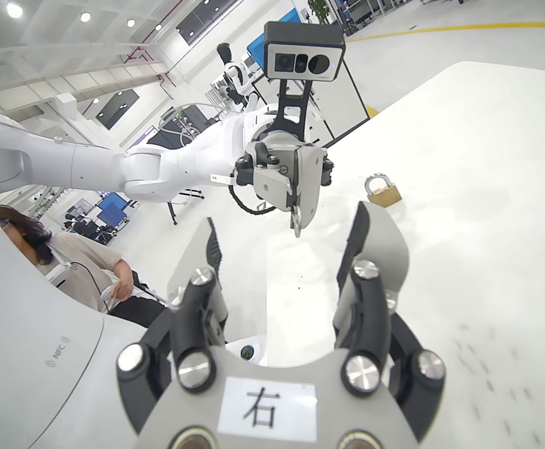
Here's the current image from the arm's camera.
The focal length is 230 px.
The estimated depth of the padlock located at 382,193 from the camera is 1.1 ft.
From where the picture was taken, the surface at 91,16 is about 11.5 ft away.
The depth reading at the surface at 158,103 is 17.9 ft.
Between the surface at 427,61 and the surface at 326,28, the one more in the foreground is the surface at 326,28.
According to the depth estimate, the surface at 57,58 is 12.0 ft from the camera.
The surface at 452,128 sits 1.2 ft from the camera.
